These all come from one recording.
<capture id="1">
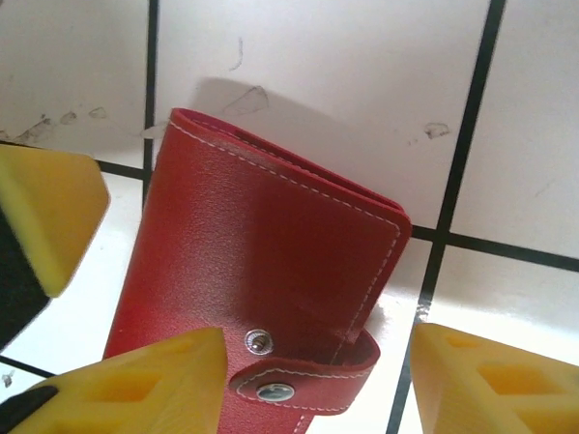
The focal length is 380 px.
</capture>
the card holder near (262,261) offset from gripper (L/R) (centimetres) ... left by 1.5
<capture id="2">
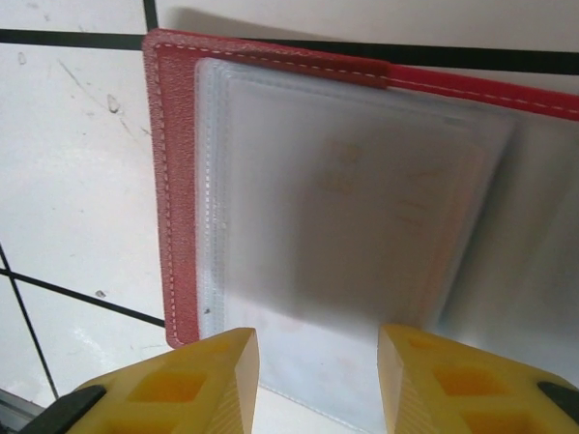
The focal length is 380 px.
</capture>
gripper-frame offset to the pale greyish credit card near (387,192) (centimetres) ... right by 1.4, up by 3.9 and forward by 0.6
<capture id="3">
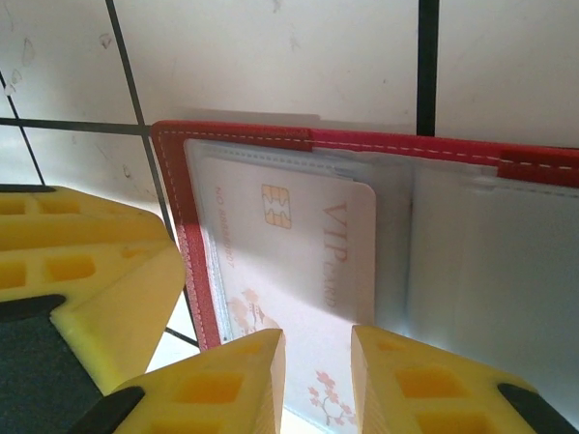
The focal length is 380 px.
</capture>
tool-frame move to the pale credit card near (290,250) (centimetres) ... left by 0.7, up by 1.4 and forward by 2.1
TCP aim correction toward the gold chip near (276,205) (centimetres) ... left by 1.1 and up by 2.7
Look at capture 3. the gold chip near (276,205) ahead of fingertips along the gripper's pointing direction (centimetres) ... 2.4
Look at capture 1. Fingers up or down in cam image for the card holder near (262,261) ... up
